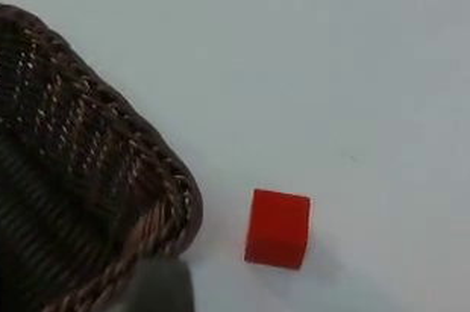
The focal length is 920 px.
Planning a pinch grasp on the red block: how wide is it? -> Approx. 0.030 meters.
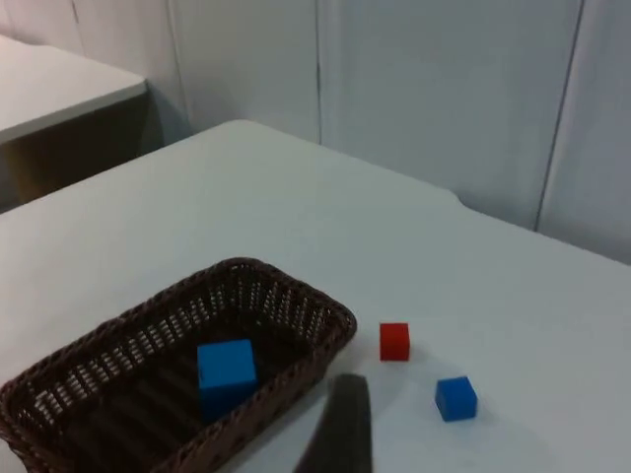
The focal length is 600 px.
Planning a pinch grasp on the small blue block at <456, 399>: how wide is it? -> Approx. 0.036 meters.
